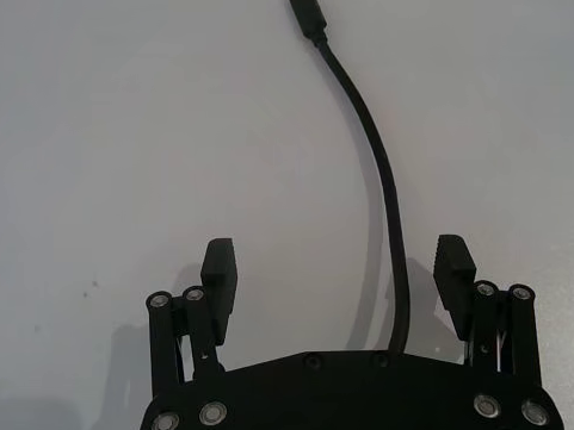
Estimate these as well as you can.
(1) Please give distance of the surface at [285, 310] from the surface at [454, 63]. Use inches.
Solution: Best guess: 6.0 in.
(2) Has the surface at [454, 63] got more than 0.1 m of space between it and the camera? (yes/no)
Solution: yes
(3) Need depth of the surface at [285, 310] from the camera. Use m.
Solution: Somewhere near 0.178 m.
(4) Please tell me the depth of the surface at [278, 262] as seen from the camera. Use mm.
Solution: That's 186 mm.
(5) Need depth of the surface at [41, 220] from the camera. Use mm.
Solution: Its depth is about 194 mm.
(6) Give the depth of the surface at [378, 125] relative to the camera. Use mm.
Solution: Depth: 213 mm.
